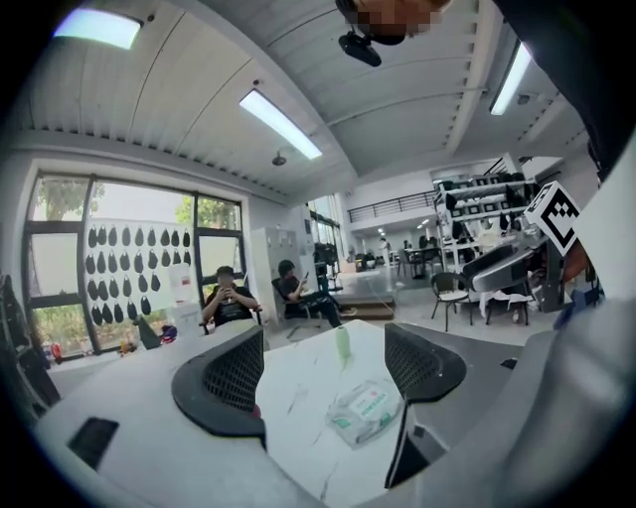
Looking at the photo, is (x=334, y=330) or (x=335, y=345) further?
(x=334, y=330)

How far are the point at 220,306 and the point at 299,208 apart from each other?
3.515 meters

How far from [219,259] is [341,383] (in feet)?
9.090

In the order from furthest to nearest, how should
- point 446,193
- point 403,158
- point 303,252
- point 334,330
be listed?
point 303,252 > point 403,158 > point 446,193 > point 334,330

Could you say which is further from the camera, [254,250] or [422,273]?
[422,273]

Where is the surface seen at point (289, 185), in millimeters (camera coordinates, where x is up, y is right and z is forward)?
(1519, -724, 3108)

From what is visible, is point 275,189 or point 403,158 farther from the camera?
point 275,189

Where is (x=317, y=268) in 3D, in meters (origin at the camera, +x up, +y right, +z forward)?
(-0.435, -0.140, 4.270)

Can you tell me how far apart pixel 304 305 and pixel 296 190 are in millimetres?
2685

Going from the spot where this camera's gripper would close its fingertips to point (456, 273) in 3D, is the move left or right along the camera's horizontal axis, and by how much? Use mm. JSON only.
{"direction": "right", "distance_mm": 1956}

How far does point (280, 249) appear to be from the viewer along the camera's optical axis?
2752mm

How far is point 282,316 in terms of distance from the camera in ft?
8.258

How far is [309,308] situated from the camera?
2002 millimetres

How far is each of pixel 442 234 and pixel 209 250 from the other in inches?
164.38

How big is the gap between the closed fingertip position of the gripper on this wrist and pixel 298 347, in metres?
0.673

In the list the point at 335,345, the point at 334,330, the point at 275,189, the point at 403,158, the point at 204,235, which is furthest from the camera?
the point at 275,189

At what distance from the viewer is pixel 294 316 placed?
2.022 m

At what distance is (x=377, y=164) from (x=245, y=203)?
275.9cm

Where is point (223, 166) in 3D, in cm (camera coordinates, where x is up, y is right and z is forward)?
(143.1, -162.4, 198.3)

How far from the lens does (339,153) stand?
202.1cm

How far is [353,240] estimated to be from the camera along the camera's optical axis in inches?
211.99

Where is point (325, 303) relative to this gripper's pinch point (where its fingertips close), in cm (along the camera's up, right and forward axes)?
(-64.5, 3.5, 192.0)

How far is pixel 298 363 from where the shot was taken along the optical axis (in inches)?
20.36

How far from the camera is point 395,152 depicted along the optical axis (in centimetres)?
229.1

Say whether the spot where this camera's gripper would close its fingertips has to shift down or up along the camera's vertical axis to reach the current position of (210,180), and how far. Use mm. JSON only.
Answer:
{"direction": "up", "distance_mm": 1245}

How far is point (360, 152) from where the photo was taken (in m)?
2.273

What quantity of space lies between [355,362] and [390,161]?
3.307 metres
